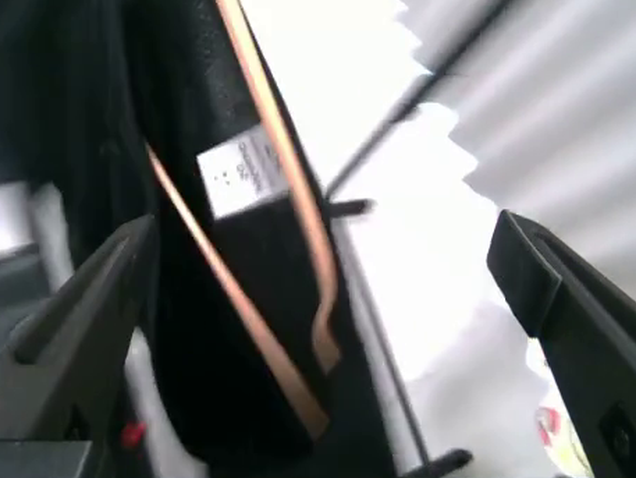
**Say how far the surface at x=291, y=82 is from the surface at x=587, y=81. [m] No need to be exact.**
0.8m

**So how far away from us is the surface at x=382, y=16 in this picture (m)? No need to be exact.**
1.7m

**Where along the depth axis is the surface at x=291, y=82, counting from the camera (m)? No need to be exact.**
1.4m

